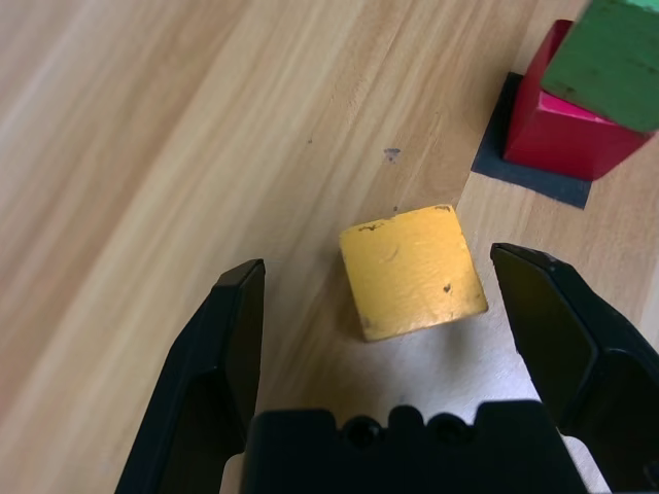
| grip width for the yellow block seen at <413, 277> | 0.039m |
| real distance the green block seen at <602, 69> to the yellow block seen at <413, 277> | 0.088m |
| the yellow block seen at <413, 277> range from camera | 0.129m |
